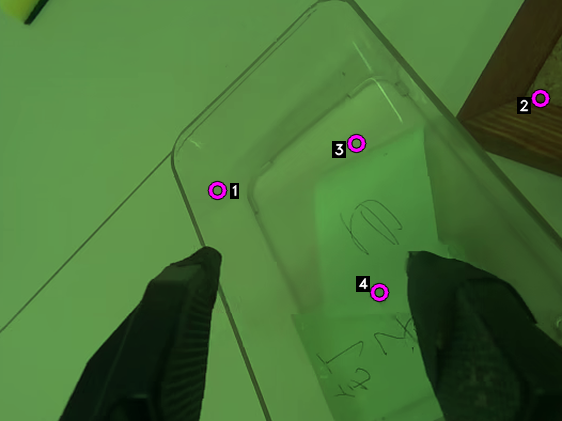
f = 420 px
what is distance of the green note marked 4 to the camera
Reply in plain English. The green note marked 4 is at a depth of 16.2cm.
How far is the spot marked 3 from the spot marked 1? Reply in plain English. Measured point to point, the spot marked 3 and the spot marked 1 are 8.8cm apart.
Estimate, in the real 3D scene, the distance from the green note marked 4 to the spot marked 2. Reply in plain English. The real-world distance between the green note marked 4 and the spot marked 2 is approximately 9.1cm.
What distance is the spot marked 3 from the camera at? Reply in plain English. Looking through the camera, the spot marked 3 is about 20.3cm away.
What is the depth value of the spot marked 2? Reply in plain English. The distance from the camera to the spot marked 2 is 15.3cm.
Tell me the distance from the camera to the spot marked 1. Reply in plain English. The spot marked 1 sits 24.7cm from the camera.
